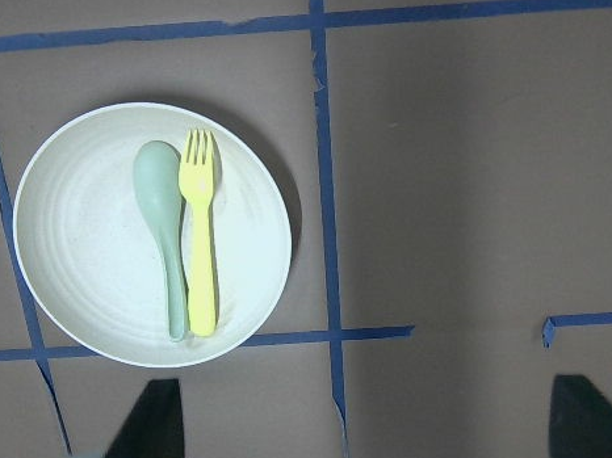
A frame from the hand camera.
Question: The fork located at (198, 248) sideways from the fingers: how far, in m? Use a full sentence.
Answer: The lateral move that lines the hand up with the fork located at (198, 248) is 0.108 m left.

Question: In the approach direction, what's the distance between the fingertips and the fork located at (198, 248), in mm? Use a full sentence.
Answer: Moving straight along its axis, the tool tip reaches the level of the fork located at (198, 248) after 291 mm.

